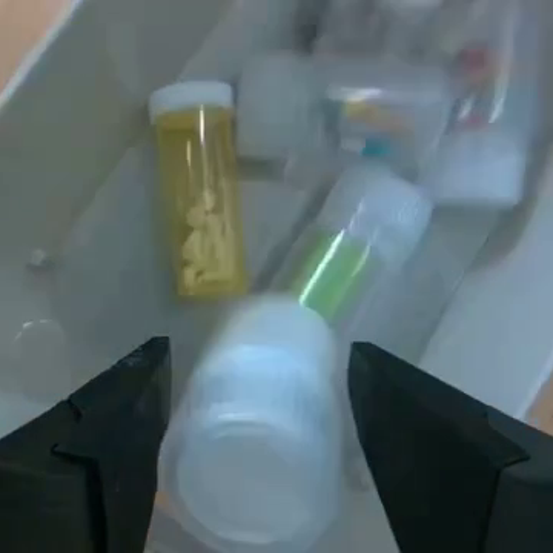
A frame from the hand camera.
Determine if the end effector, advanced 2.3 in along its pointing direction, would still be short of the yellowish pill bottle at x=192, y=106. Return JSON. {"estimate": true}
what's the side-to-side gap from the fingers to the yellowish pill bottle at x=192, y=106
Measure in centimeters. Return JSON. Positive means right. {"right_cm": -2.0}
